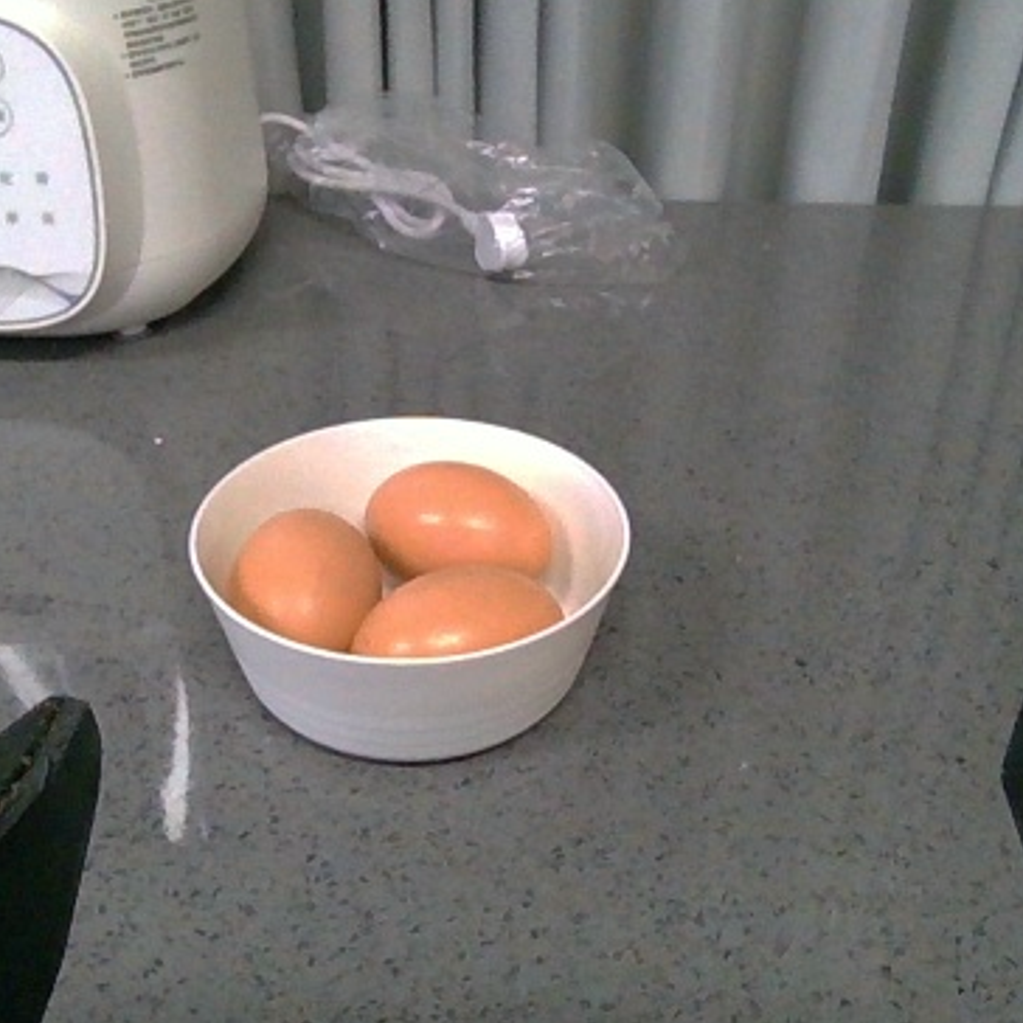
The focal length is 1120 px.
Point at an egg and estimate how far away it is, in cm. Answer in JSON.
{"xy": [304, 583], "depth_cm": 29.3}
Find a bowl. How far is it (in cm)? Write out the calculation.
Location: (355, 704)
Edge pixels: (203, 588), (611, 588)
Size in the image = 611 - 203 = 408 px
Actual size ≈ 10.8 cm
Distance = focal length · actual size / size in the image = 1120 · 10.8 / 408 = 29.6 cm
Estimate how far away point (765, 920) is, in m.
0.25
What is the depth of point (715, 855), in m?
0.27
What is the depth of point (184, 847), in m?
0.27
